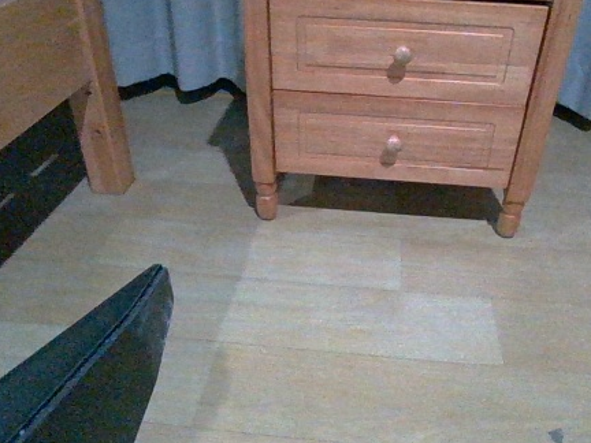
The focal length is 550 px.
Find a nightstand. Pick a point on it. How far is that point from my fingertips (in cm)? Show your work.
Where the fingertips would meet: at (386, 289), depth: about 10.2 cm
Nightstand: at (411, 17), depth: about 71.6 cm
Forward = object depth - fingertip depth = 71.6 - 10.2 = 61.4 cm
Right of the fingertips: about 8.6 cm
Down from the fingertips: about -22.8 cm
Distance = sqrt(forward^2 + right^2 + down^2) = sqrt(61.4^2 + 8.6^2 + (-22.8)^2) = 66.1 cm
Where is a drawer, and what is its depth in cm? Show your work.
Location: (438, 49)
Edge pixels: (271, 40), (536, 55)
Span in pixels = sqrt((536 - 271)^2 + (55 - 40)^2) = 265 px
Actual span: about 35.6 cm
Depth = focal length * actual span / span in pixels = 550 * 35.6 / 265 = 73.9 cm
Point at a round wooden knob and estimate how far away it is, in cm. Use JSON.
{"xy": [401, 56], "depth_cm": 73.9}
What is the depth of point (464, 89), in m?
0.76
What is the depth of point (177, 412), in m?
0.62
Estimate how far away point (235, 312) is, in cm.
75.7
